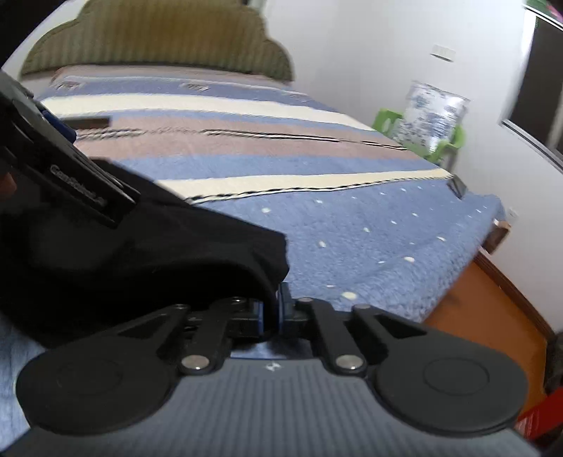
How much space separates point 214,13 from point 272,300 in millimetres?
2015

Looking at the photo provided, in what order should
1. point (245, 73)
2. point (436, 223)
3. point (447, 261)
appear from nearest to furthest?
point (447, 261) < point (436, 223) < point (245, 73)

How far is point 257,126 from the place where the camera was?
656 millimetres

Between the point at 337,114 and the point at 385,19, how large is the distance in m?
1.295

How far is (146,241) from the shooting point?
187 mm

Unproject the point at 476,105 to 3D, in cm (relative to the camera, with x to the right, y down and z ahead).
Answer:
(130.6, -78.2, 117.9)

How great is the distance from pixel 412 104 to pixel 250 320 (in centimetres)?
180.7

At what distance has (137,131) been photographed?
45.0 centimetres

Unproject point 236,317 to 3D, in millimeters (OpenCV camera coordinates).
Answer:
(-14, 32, 88)

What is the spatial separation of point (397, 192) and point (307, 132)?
341mm

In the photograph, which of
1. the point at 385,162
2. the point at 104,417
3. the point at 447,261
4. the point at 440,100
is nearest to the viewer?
the point at 104,417

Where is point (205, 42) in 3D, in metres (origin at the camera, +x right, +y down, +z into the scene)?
(-0.495, -1.308, 1.478)

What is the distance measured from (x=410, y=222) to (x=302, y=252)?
0.877 ft

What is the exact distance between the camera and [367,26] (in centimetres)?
162.6

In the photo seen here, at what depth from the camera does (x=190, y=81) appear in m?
1.038

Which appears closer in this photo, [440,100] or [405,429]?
[405,429]

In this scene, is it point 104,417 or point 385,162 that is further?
point 385,162

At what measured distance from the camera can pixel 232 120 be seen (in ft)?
2.131

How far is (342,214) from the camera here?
382mm

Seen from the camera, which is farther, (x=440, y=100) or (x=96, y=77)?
(x=440, y=100)

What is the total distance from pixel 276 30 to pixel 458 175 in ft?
5.875

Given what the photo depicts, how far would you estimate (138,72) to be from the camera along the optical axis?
41.12 inches

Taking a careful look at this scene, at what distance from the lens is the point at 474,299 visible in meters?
1.095
